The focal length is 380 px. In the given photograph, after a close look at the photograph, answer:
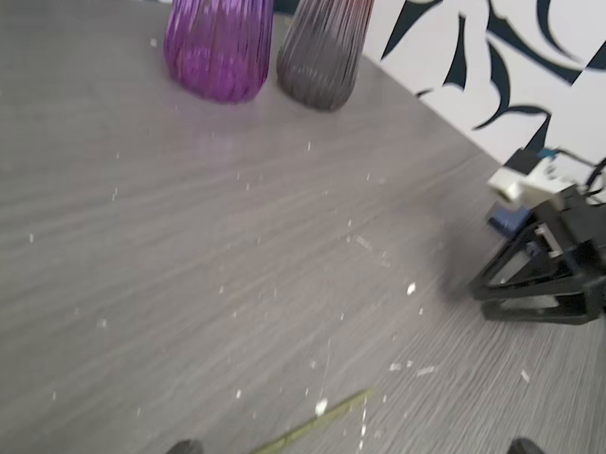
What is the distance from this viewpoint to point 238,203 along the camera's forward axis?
328 millimetres

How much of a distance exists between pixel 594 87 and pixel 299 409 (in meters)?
0.615

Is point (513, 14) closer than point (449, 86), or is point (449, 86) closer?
point (513, 14)

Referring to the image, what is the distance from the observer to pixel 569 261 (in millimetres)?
250

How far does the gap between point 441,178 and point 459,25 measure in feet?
1.073

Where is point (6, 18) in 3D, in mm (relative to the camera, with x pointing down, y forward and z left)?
(-181, 405, 274)

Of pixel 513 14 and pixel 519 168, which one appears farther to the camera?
pixel 513 14

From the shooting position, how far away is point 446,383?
26.1 centimetres

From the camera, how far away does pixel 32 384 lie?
19.4 centimetres

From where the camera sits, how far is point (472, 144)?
599 millimetres

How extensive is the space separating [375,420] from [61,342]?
180mm

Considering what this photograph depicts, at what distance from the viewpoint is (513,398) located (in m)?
0.269

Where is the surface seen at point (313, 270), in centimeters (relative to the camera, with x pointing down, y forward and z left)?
(3.2, 29.9, -1.0)

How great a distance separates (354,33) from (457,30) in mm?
311

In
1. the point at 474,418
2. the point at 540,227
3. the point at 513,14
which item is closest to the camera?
the point at 474,418

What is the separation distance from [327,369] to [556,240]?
18.7 centimetres

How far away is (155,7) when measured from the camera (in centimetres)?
54.3

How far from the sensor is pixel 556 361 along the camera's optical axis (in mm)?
311

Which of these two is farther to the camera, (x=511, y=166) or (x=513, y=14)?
(x=513, y=14)

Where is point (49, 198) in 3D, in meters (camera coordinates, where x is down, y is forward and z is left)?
(-0.016, 0.273, 0.164)

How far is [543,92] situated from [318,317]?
553mm

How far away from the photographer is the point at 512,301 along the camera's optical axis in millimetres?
325

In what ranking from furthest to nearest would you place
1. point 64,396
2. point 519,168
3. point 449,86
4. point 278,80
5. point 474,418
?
point 449,86 > point 278,80 > point 519,168 > point 474,418 > point 64,396
